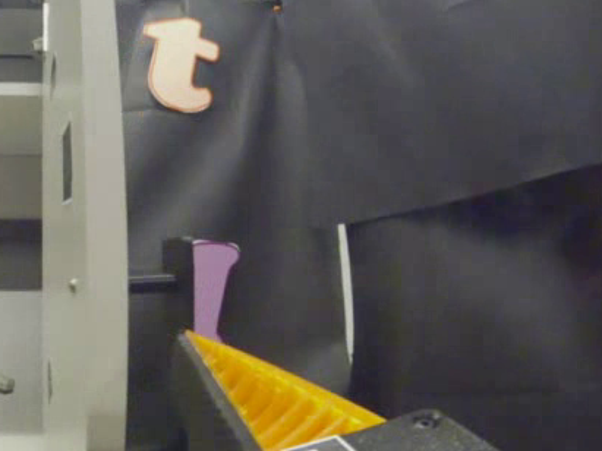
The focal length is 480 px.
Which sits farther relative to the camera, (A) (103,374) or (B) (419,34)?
(B) (419,34)

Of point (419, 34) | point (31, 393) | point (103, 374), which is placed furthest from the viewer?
point (419, 34)

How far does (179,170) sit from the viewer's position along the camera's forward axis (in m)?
1.056

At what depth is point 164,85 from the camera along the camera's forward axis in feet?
3.462

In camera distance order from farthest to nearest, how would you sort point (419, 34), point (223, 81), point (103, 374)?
point (223, 81) > point (419, 34) > point (103, 374)

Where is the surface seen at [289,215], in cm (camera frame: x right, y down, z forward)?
(-3.0, -2.7, 118.6)

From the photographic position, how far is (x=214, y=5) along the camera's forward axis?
1.182 meters

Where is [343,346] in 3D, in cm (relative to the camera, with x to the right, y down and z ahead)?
(14.2, 35.4, 122.9)

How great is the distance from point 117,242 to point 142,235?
2.857 ft

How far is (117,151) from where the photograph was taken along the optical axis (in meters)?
0.164

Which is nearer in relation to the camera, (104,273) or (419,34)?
(104,273)

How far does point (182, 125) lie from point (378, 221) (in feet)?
1.744

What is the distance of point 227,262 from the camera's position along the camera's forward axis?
1093 millimetres

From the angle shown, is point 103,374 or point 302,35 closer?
point 103,374

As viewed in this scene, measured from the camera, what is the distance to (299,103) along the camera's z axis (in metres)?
1.229

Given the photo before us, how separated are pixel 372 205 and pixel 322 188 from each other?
0.173 metres

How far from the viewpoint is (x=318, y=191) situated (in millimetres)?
1184

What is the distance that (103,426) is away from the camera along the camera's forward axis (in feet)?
0.506

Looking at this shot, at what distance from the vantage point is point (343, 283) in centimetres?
125.1

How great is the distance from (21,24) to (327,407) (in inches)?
24.36

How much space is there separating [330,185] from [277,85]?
1.127 feet

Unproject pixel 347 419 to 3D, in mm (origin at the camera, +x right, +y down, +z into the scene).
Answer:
(18, 53, 109)

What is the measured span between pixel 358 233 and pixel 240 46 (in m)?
0.635
